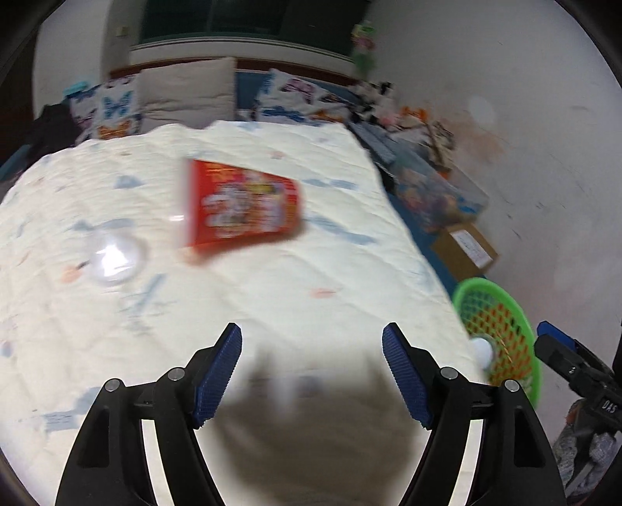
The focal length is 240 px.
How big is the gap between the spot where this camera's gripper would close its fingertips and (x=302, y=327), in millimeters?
60

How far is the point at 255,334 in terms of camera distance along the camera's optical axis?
0.570ft

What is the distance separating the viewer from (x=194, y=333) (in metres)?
0.160

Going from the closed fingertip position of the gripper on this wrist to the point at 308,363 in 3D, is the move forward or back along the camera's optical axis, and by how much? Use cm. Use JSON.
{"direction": "forward", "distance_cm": 3.9}

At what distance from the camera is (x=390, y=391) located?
0.167m

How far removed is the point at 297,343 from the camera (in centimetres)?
17.8

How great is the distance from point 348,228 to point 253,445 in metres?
0.245

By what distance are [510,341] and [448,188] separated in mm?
616

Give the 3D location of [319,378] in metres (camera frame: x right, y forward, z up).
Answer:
(0.007, 0.163, -0.083)

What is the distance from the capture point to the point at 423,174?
847 millimetres

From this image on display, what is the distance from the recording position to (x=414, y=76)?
1073 millimetres

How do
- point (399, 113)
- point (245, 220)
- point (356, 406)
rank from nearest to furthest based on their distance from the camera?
point (356, 406), point (245, 220), point (399, 113)

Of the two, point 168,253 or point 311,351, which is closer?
point 311,351

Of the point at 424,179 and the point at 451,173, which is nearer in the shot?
the point at 424,179

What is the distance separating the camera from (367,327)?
202 millimetres

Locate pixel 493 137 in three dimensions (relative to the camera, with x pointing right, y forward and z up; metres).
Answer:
(0.826, 0.723, 0.575)

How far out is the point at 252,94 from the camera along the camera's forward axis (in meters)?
1.172

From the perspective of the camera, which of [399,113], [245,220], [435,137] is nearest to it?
[245,220]

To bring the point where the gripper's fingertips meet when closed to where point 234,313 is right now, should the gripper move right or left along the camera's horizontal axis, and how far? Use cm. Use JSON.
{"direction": "left", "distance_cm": 5.9}

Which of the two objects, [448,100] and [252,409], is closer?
[252,409]

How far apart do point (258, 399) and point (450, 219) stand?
96.4 centimetres

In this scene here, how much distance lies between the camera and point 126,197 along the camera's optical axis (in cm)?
23.0

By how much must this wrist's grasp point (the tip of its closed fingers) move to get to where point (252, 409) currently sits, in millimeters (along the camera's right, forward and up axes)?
(-39, 6, -62)

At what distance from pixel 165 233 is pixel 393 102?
157.8 centimetres

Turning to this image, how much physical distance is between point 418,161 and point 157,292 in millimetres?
999

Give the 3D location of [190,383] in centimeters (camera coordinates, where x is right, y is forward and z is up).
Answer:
(-4.1, 6.7, -4.1)

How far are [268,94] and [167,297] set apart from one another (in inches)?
56.24
